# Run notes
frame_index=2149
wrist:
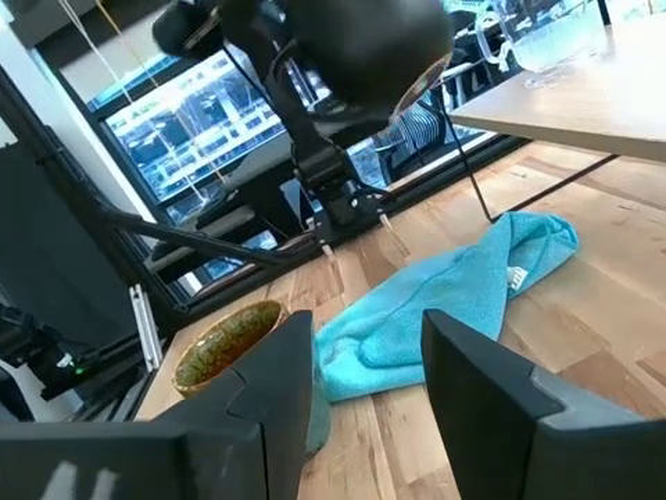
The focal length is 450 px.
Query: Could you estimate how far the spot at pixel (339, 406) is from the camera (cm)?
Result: approximately 40.0 centimetres
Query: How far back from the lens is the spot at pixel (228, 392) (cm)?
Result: approximately 6.4 centimetres
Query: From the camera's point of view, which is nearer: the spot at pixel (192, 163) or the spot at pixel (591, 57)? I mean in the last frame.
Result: the spot at pixel (591, 57)
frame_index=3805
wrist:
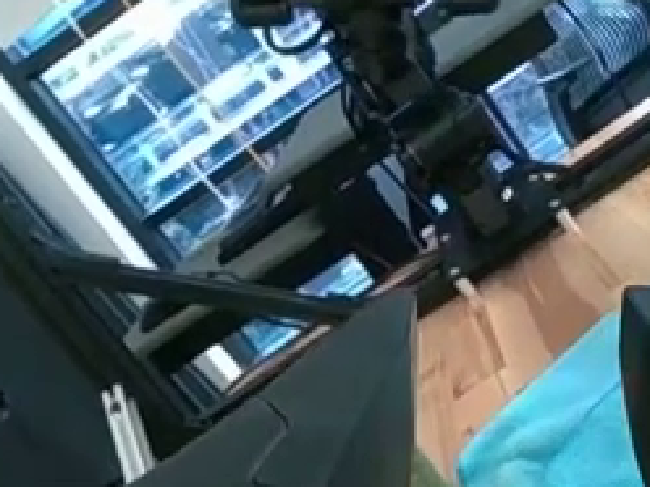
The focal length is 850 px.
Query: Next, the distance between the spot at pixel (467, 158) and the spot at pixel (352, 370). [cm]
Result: approximately 70.3 centimetres
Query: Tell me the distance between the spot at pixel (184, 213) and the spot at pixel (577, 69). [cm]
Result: approximately 190.5 centimetres
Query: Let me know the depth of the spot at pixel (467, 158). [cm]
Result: approximately 76.5 centimetres
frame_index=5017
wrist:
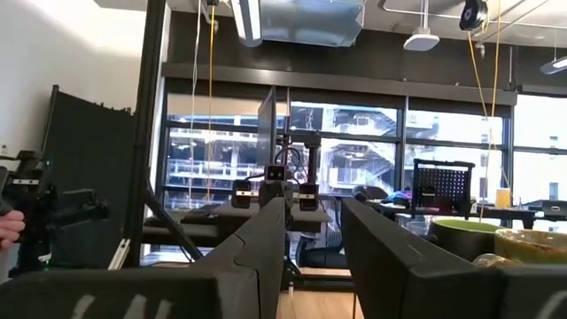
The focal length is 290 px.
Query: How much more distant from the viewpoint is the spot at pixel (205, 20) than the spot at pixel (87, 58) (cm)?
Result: approximately 67.9 centimetres
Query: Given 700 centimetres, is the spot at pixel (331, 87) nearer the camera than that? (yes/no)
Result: yes
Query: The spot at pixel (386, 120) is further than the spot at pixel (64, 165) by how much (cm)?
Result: approximately 134.6 centimetres
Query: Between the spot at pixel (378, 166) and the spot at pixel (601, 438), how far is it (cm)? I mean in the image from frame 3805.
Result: approximately 75.5 centimetres
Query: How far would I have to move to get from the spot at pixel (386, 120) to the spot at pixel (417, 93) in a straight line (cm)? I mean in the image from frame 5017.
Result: approximately 55.3 centimetres
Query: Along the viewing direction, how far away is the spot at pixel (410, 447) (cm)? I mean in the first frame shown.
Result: approximately 32.3 centimetres
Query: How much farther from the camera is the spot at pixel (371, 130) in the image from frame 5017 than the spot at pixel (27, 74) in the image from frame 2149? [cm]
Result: 89.7 centimetres
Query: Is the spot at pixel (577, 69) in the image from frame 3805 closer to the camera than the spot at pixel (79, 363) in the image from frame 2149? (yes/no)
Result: no
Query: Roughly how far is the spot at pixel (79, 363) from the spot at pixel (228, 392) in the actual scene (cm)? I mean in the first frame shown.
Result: approximately 91.3 centimetres
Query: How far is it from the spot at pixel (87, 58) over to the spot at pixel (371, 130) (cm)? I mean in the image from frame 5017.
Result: approximately 362.3 centimetres
